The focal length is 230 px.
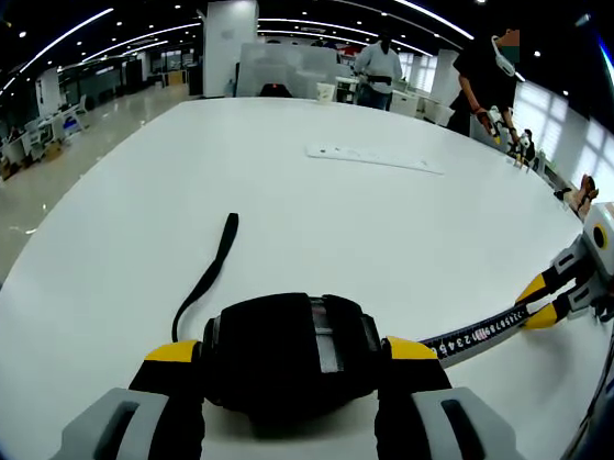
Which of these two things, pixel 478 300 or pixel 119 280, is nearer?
pixel 119 280

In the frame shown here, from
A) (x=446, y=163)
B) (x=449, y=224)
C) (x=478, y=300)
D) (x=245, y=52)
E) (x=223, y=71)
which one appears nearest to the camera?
(x=478, y=300)

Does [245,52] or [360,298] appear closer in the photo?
[360,298]

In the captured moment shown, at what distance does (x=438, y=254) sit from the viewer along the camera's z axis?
9.56 inches

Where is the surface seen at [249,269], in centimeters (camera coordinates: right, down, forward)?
(-5.1, 3.5, 20.0)

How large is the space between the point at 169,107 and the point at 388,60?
3760 millimetres

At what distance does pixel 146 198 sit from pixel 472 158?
2.975 feet

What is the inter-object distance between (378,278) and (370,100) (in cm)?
281.4

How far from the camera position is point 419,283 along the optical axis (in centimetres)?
20.7

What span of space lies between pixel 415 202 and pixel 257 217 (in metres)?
0.232

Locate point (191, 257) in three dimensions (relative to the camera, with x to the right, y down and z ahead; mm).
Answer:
(-109, 26, 200)

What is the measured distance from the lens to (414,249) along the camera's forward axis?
9.58 inches

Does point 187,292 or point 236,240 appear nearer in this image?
point 187,292

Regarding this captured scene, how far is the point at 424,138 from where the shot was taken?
655 millimetres

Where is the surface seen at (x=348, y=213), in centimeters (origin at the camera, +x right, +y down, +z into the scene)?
(5.1, -2.0, 27.9)

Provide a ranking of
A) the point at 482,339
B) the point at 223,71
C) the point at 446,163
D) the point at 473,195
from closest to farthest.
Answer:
the point at 482,339
the point at 473,195
the point at 446,163
the point at 223,71

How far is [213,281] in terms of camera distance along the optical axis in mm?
183

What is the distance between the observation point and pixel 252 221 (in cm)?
24.9

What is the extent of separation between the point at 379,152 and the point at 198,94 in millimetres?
5213

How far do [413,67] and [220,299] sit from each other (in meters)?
7.191

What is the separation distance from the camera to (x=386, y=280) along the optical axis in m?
0.207

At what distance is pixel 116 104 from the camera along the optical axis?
3.094 m

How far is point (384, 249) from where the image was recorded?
0.238 metres
